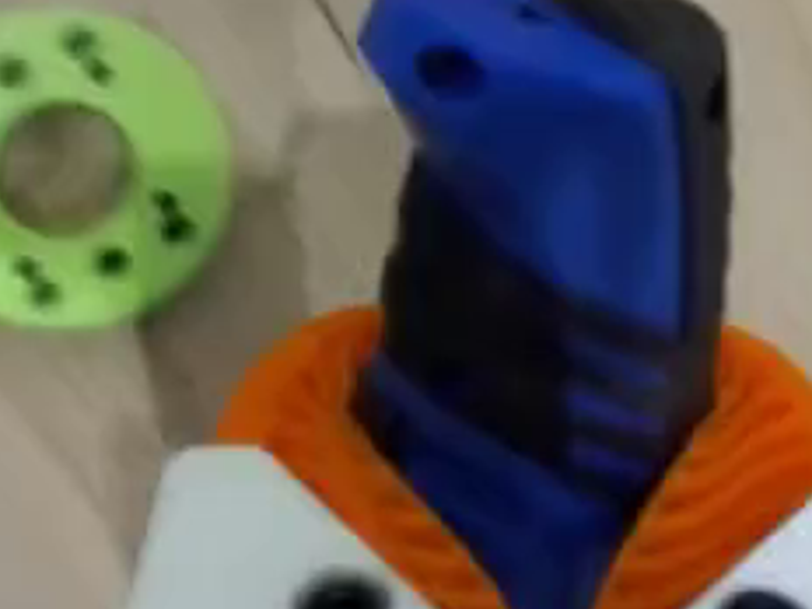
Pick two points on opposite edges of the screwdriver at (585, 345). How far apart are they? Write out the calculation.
Real span ≈ 4.4 cm
Edges: (377, 341), (720, 348)
Apparent span = √((720 − 377)² + (348 − 341)²) = 343 px
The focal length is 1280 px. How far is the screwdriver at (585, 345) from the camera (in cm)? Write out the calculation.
Depth = focal length × real span / apparent span = 1280 × 4.4 / 343 = 16.4 cm
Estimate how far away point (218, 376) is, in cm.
37.7
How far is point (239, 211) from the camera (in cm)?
37.6
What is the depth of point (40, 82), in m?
0.336
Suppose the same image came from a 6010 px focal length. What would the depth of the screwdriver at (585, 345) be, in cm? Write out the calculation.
Depth = focal length × real span / apparent span = 6010 × 4.4 / 343 = 77.1 cm
